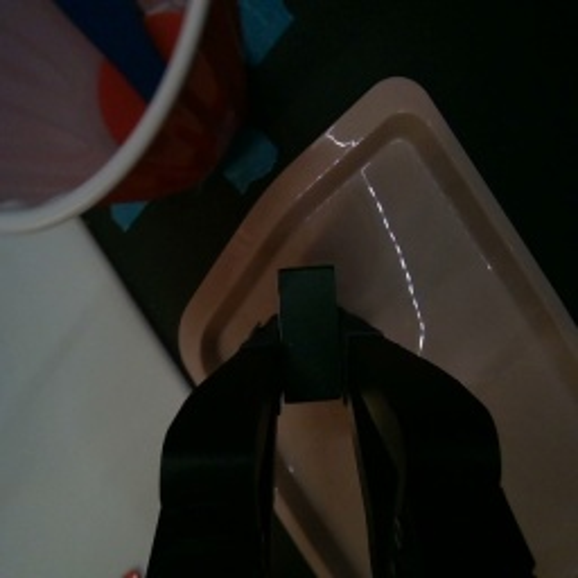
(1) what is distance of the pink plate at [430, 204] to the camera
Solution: The camera is 17.0 centimetres from the pink plate at [430, 204].
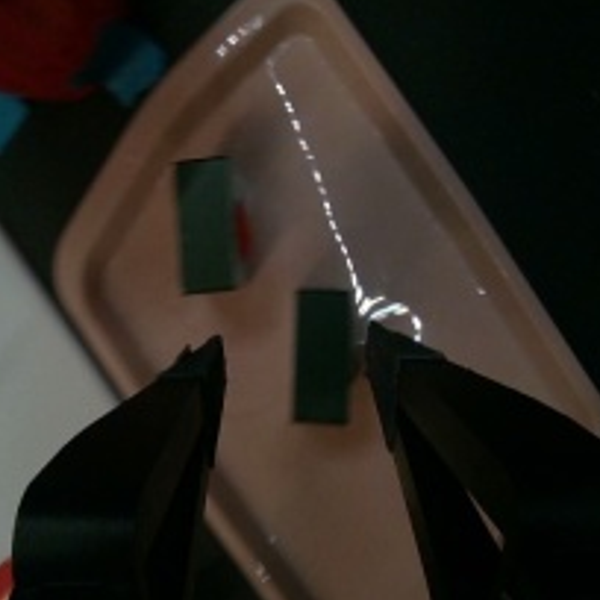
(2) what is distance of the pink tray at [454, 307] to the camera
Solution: The camera is 19.8 centimetres from the pink tray at [454, 307].
